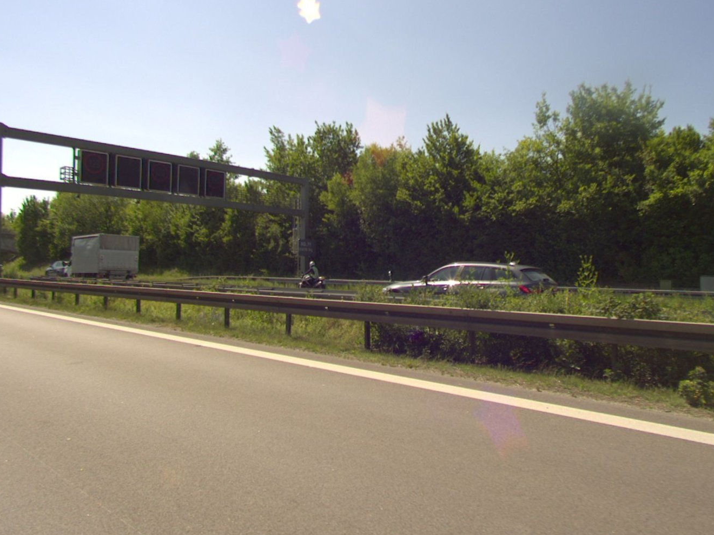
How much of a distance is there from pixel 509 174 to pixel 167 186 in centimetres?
2130

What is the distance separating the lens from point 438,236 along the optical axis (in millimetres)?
35306

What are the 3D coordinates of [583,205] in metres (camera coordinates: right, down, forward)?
(11.99, -3.21, 28.08)

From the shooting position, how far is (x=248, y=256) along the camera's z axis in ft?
163

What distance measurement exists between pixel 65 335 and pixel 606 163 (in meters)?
27.5

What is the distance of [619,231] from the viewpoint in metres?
27.6

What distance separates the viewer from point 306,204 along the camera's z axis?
42.4 meters

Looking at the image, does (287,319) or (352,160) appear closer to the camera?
(287,319)

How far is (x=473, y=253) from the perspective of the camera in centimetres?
3346

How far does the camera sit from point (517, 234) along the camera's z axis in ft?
102

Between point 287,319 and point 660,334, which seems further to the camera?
point 287,319

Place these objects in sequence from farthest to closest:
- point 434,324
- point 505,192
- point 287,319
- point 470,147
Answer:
1. point 470,147
2. point 505,192
3. point 287,319
4. point 434,324

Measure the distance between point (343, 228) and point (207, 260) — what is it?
20770 millimetres

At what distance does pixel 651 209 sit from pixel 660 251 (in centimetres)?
260

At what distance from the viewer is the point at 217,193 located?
119 feet

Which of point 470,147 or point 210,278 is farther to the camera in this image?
point 210,278

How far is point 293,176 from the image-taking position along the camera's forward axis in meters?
47.4

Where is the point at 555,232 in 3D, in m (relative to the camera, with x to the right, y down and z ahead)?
(10.97, -1.89, 29.32)

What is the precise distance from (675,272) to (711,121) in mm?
7906

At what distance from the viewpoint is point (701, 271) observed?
24848 mm

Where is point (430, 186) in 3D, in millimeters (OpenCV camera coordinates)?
(4805, -5089, 34593)

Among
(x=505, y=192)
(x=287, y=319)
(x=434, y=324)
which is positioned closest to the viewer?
(x=434, y=324)

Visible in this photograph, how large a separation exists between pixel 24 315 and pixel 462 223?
77.8ft
